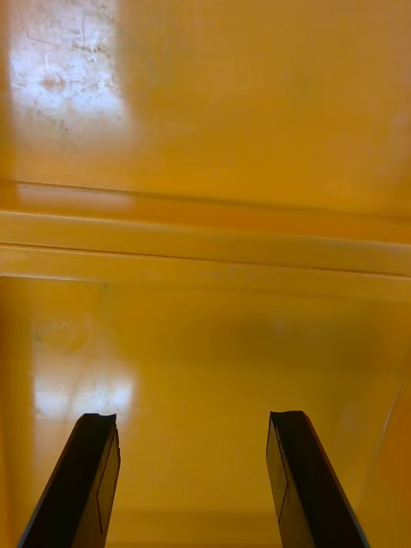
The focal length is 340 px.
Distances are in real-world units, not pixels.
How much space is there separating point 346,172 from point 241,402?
0.178 metres

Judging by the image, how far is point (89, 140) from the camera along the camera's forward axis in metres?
0.194

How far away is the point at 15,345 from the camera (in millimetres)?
231

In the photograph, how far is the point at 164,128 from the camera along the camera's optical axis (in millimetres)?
194

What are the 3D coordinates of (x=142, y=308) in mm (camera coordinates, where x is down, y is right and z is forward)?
(29, -37, 227)

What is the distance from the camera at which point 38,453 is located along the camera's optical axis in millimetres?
260

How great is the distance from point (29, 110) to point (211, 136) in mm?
104

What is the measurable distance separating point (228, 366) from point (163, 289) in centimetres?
7.5

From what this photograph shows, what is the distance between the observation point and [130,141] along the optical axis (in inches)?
7.68

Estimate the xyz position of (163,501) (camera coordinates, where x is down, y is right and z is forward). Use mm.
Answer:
(198, -29, 280)

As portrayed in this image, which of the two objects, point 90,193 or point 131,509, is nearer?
point 90,193

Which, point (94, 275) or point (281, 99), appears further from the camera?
point (281, 99)

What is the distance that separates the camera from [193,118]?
0.193m

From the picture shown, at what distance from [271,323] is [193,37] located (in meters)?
0.181

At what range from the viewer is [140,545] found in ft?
0.963

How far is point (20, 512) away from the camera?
0.278m

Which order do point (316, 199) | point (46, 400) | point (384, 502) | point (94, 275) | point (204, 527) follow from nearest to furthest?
1. point (94, 275)
2. point (316, 199)
3. point (46, 400)
4. point (384, 502)
5. point (204, 527)

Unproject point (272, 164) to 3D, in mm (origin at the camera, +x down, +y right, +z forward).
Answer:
(-61, 45, 203)

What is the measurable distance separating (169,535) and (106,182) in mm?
303

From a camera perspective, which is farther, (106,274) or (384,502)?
(384,502)

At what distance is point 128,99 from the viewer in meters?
0.188

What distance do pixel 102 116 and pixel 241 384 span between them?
201 mm

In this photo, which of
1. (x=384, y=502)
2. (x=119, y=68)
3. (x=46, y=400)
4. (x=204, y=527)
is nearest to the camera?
(x=119, y=68)
